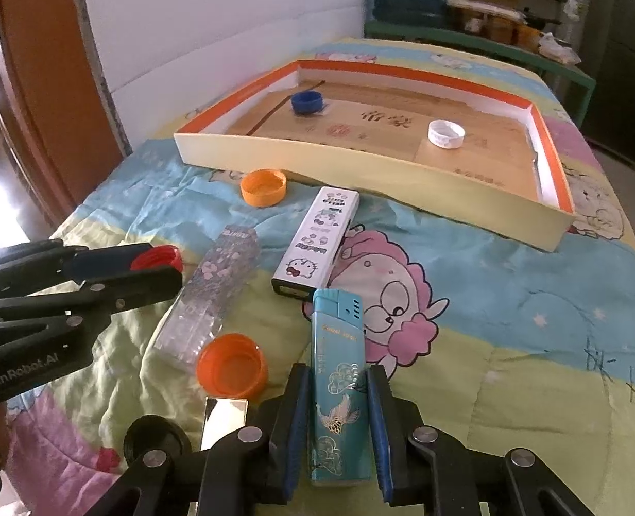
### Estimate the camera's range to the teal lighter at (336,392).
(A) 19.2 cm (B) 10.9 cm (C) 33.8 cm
B

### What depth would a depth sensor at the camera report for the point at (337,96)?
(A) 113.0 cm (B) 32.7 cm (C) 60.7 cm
B

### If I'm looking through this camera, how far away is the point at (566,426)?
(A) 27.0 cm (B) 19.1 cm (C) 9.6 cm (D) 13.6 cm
C

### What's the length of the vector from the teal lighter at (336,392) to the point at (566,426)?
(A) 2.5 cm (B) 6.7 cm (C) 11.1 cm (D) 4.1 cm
C

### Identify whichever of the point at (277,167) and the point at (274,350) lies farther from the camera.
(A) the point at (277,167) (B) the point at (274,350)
A

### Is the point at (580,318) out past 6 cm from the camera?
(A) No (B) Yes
B

